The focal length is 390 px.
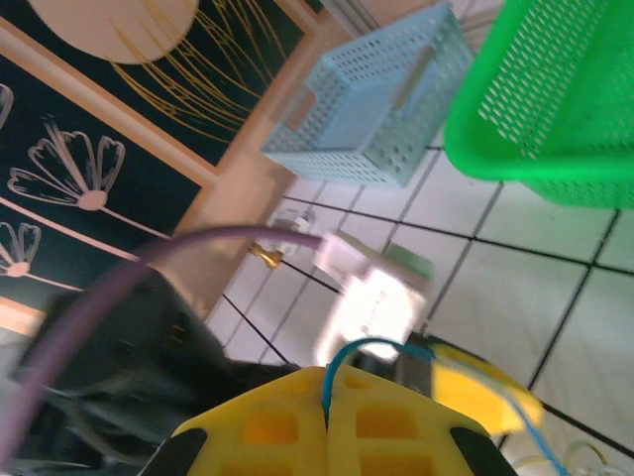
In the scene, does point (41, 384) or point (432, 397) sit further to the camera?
point (432, 397)

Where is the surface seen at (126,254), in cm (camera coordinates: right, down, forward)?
(-32.3, 2.1, 66.0)

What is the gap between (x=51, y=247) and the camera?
606mm

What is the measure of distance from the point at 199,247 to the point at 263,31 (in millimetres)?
407

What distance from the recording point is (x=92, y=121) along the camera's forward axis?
0.603 m

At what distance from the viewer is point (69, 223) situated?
61.3 cm

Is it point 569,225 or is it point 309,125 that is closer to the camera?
point 569,225

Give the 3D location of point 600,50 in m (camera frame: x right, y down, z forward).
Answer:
(0.245, -0.165, 0.334)

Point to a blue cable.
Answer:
(372, 341)

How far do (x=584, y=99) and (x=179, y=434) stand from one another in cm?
39.1

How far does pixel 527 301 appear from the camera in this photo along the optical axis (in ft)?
0.938

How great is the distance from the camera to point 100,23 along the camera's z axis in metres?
0.584

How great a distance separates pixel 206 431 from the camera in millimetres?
63

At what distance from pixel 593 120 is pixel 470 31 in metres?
0.279

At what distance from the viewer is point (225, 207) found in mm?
728

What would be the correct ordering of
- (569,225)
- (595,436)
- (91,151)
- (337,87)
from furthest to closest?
(337,87)
(91,151)
(569,225)
(595,436)

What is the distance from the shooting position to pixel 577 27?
0.336 metres
